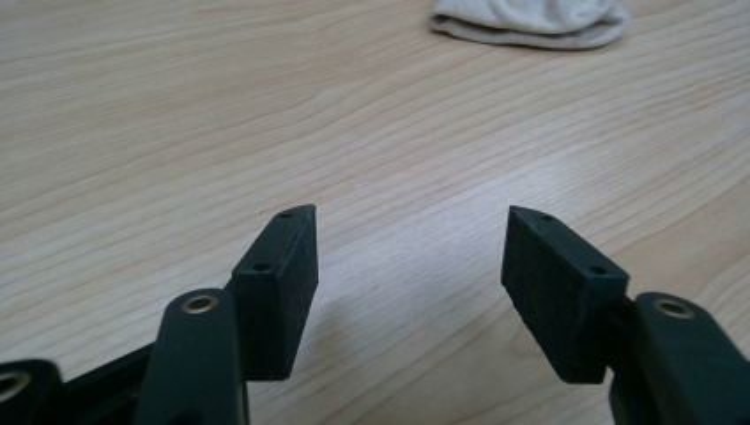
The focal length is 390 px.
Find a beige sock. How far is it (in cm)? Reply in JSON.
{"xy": [551, 23], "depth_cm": 18.7}
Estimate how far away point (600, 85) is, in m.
0.177
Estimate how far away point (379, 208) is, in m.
0.139
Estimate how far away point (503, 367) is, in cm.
10.8
